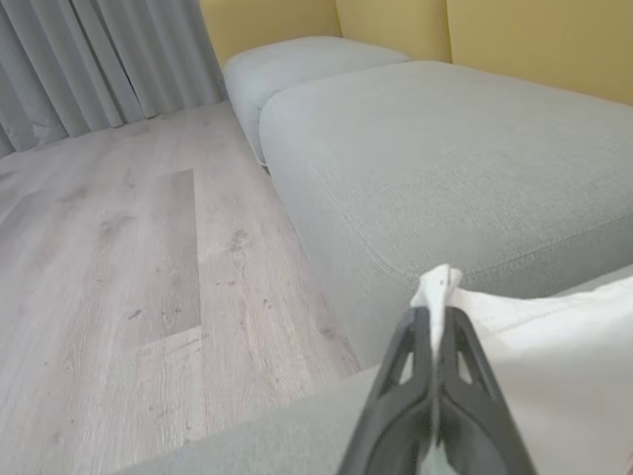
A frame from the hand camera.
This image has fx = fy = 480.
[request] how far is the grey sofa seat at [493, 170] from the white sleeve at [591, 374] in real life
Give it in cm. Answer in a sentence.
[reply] The vector from the white sleeve at [591, 374] to the grey sofa seat at [493, 170] has a length of 49.3 cm.
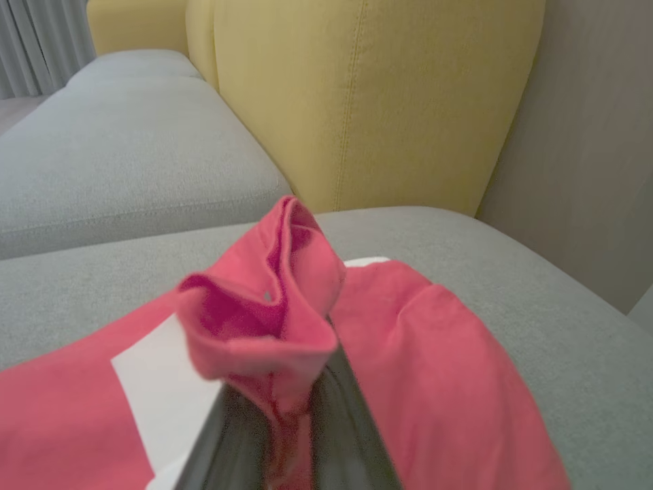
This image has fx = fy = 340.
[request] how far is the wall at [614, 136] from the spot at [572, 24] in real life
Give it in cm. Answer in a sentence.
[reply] The vector from the spot at [572, 24] to the wall at [614, 136] has a length of 15.5 cm.
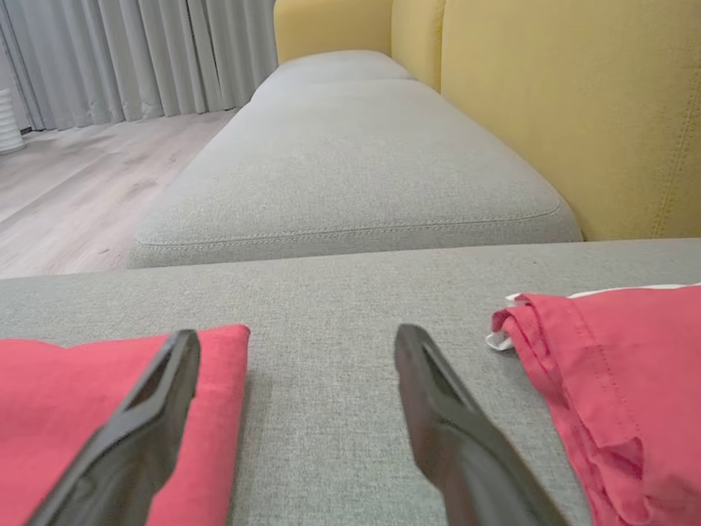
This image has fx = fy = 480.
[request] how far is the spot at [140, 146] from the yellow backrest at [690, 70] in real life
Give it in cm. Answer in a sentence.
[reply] The vector from the yellow backrest at [690, 70] to the spot at [140, 146] has a length of 269.1 cm.
